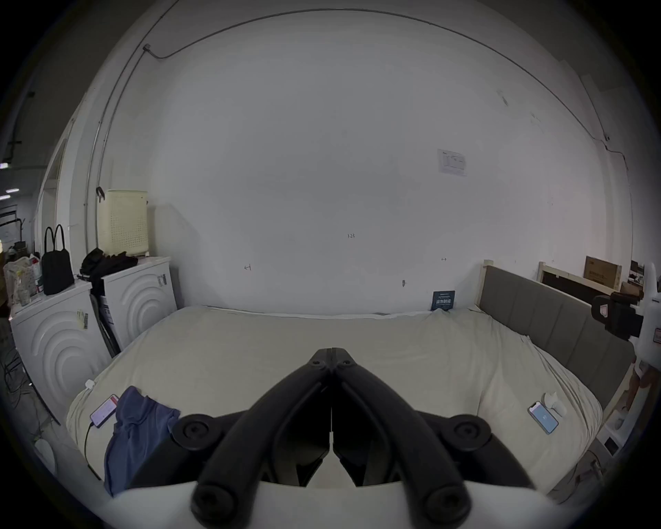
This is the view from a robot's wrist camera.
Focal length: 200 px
Prompt: From the camera's viewpoint, is the point at [374, 392] closer in than the point at [342, 156]?
Options: No | Yes
Response: Yes

Prompt: What depth does the camera see the point at [200, 268] at?
Options: 121.3 cm | 59.0 cm
Response: 121.3 cm

Prompt: Give me the depth of the point at [383, 163].
Options: 226.2 cm | 103.9 cm | 153.3 cm
Response: 103.9 cm

Prompt: Which of the point at [268, 128] and the point at [315, 362] is at the greater distance from the camera?
Options: the point at [315, 362] | the point at [268, 128]
Response: the point at [268, 128]

Prompt: Please tell me the depth of the point at [467, 189] as seen from the camera.
Options: 15.5 cm | 55.2 cm | 104.0 cm | 29.3 cm
Response: 104.0 cm

